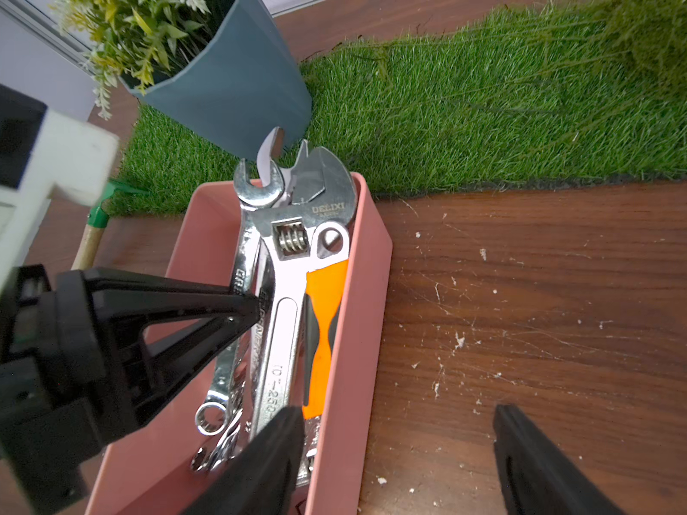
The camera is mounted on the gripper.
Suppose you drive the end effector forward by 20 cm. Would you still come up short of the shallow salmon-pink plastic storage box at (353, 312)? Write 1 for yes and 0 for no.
0
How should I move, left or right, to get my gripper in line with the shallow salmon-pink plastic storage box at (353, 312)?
left
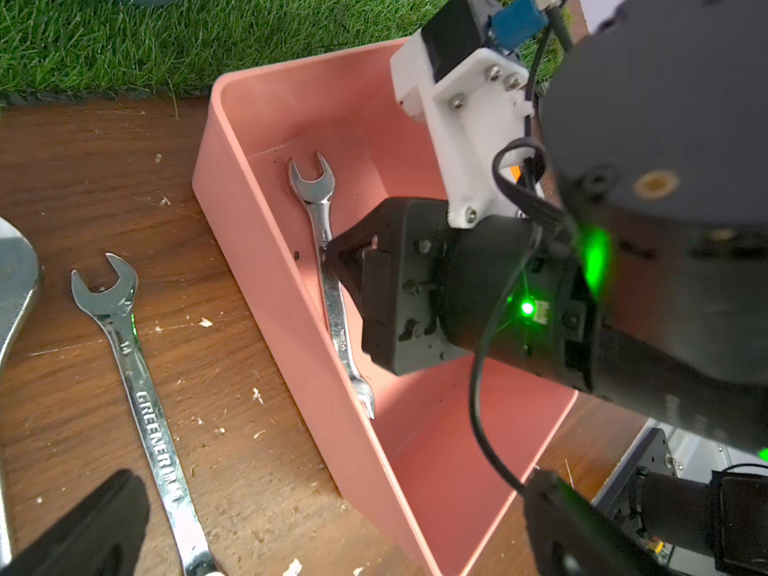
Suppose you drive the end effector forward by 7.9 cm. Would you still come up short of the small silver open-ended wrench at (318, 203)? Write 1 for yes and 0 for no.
1
